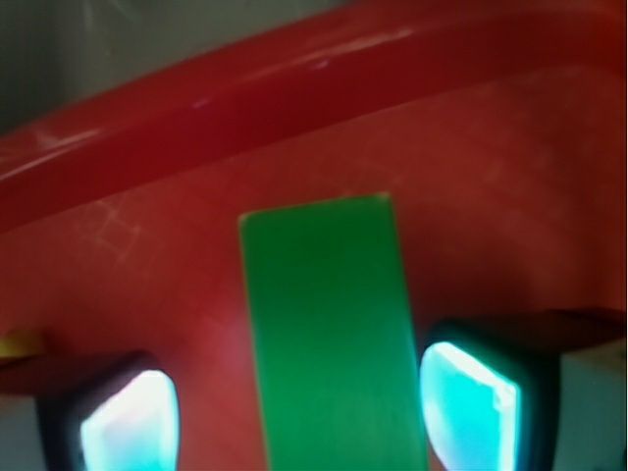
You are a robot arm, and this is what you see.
From where the picture was taken, the green block at [333, 333] is about 3 inches away.
The depth at point [290, 285] is 3 inches.
Point [546, 292] sits 3 inches from the camera.
The camera is separated from point [407, 441] by 3 inches.
The estimated depth of point [541, 146] from the camera is 3 inches.
Measured in 3D, the distance from point [407, 441] to point [541, 146] is 3 inches.
The distance from the camera to point [341, 268] is 3 inches.
From where the picture was taken, point [509, 256] is about 3 inches away.
